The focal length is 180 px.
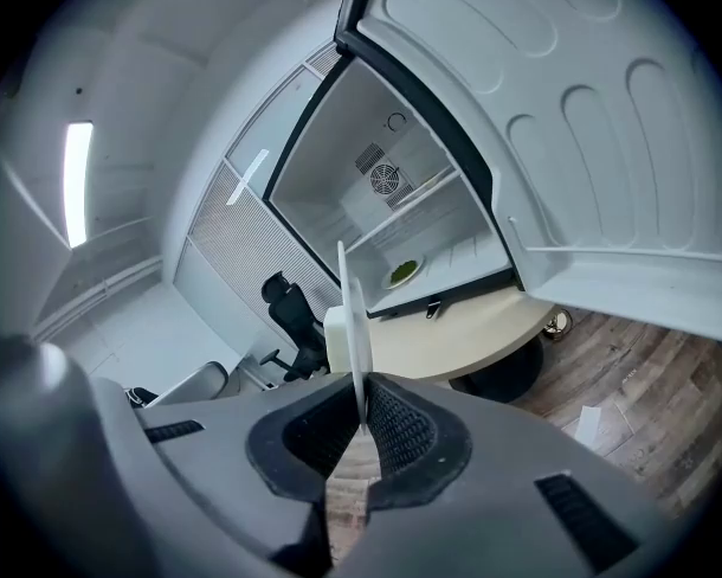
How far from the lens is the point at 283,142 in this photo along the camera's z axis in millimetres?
1151

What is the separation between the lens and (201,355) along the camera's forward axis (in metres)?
2.072

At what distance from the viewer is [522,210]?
137mm

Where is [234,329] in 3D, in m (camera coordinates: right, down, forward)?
(-1.811, 0.590, 2.240)

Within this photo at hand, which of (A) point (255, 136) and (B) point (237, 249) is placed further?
(B) point (237, 249)

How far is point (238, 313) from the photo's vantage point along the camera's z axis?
207.5 centimetres

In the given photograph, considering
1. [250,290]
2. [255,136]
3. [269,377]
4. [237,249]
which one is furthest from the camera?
[269,377]

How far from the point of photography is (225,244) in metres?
1.660

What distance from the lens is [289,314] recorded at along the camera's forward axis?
1.303m

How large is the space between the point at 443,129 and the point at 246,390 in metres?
3.328

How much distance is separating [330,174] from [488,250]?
48.2 cm

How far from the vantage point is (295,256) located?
158.2cm

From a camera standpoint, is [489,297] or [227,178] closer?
[489,297]

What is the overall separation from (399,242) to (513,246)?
1.354 ft

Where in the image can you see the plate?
[353, 325]

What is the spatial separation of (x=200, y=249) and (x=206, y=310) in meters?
1.000

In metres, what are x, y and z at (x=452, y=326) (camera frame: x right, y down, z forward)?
(0.177, 0.073, 0.320)

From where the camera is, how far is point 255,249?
162.1 centimetres
